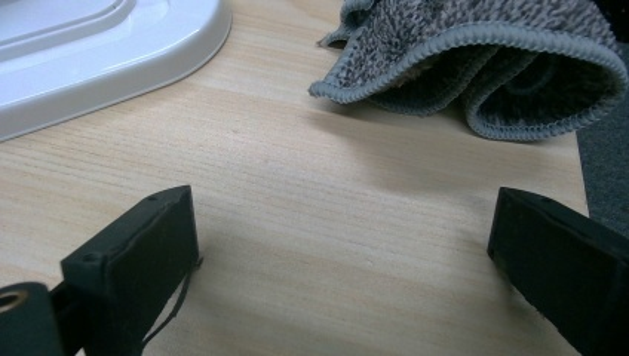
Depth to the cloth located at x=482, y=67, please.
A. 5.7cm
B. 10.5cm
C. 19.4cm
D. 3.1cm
B
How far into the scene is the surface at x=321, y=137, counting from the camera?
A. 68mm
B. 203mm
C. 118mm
C
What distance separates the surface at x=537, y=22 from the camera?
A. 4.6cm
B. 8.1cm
B
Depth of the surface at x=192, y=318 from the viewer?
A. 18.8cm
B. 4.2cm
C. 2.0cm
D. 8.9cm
D
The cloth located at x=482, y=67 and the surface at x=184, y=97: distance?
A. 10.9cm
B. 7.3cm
A
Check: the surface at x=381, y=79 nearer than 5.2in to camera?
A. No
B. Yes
B
